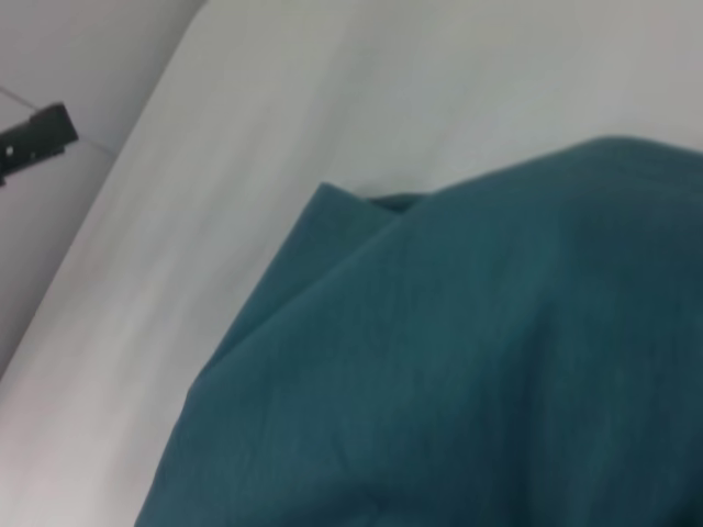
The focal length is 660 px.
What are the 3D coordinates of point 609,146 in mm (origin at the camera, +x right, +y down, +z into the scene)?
(92, -44, 245)

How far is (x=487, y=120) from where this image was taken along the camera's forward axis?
1.032 ft

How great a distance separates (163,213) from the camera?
1.933ft

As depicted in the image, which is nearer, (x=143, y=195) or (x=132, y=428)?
(x=132, y=428)

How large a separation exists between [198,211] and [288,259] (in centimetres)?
21.9

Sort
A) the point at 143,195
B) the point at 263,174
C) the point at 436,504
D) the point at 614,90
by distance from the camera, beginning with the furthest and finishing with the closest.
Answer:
the point at 143,195, the point at 263,174, the point at 614,90, the point at 436,504

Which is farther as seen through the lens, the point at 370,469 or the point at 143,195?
the point at 143,195

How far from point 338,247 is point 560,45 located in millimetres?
135

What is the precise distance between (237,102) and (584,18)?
345 mm

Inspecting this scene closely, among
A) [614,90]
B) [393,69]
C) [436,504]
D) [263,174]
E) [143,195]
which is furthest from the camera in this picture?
[143,195]

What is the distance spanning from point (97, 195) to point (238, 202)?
0.428m

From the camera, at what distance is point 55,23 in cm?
77.3

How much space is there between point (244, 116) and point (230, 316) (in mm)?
207

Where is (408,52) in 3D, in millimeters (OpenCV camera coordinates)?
(30, -128, 397)

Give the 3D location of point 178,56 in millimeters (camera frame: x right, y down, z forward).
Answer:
(-213, -250, 795)

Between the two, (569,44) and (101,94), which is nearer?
(569,44)

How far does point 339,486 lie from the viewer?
218mm

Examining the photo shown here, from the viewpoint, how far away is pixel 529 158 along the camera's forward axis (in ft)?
0.917

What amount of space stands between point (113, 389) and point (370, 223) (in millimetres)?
279

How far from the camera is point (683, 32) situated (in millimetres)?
253

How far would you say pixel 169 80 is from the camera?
775 mm

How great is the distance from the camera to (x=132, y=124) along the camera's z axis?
33.19 inches

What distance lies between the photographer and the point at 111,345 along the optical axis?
536 millimetres
